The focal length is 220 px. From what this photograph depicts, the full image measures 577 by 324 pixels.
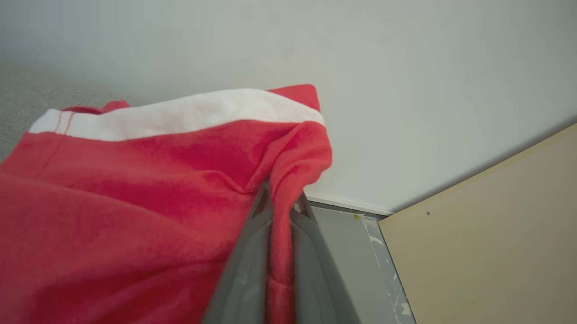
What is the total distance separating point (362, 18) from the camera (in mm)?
305

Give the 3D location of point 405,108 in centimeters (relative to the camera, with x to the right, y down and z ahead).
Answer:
(22.8, -13.8, 43.5)

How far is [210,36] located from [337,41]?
0.182m

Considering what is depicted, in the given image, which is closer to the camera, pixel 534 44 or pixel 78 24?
pixel 78 24

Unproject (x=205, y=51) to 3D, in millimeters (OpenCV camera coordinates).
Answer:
(-119, -182, 315)

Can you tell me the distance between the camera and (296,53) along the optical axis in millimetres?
333

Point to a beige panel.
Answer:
(486, 243)

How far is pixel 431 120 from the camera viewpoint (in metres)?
0.455

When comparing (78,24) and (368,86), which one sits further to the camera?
(368,86)

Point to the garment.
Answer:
(135, 189)

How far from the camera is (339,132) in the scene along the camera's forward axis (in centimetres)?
46.1

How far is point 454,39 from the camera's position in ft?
1.105

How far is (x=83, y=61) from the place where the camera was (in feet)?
0.978

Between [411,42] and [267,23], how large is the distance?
8.73 inches

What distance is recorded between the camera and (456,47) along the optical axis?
1.135 ft

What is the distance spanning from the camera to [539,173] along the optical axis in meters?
0.452

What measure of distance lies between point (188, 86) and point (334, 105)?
9.86 inches

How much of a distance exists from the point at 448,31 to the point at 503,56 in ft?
0.355
